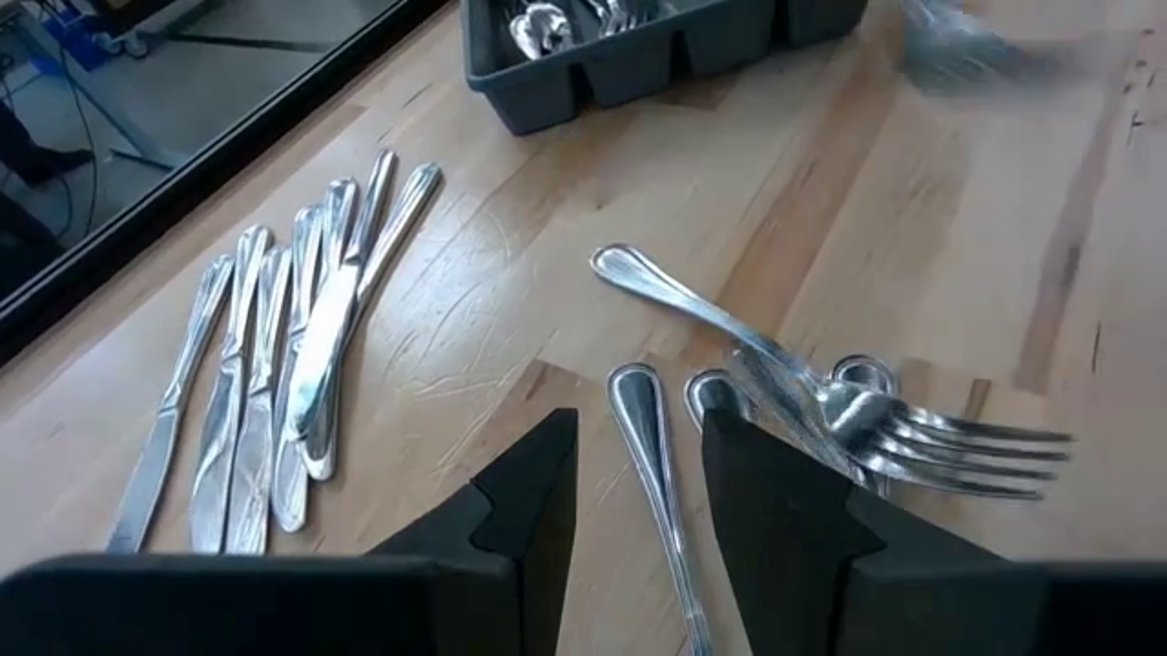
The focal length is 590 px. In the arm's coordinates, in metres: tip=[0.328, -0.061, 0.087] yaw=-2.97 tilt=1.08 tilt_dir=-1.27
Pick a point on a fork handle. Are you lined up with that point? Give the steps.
Fork handle: at (642, 429)
Where the gripper would land if lowered vertically: (690, 592)
Gap right in the image ≈ -0.010 m
Gap up in the image ≈ 0.057 m
Image right, in the arm's axes = (cos(yaw), sin(yaw)) = (cos(-2.97), sin(-2.97)) = (-0.985, -0.171)
Image up, in the arm's axes = (-sin(yaw), cos(yaw)) = (0.171, -0.985)
Move = gap right × image right + gap up × image up = -0.010 × (-0.985, -0.171) + 0.057 × (0.171, -0.985) = (0.020, -0.054) m
Target = tip + move = (0.328, -0.061) + (0.020, -0.054) = (0.348, -0.115) m
Distance to move = √(0.020² + (-0.054)²) = 0.058 m
Lined up (within 0.02 m)? 0.058 ≥ 0.02, so no
